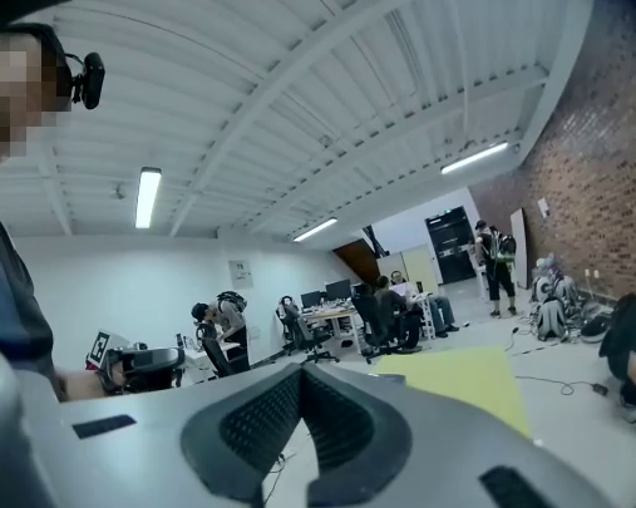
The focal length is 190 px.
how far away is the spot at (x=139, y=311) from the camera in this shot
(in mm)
About 2113 mm from the camera.
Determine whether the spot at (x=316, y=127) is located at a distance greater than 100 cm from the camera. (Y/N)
Y
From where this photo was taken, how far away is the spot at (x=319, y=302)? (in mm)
4252 mm.
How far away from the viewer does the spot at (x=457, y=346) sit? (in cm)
Around 204.6 cm.
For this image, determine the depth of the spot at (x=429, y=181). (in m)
The camera is 3.639 m from the spot at (x=429, y=181).
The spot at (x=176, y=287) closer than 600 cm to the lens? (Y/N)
Y
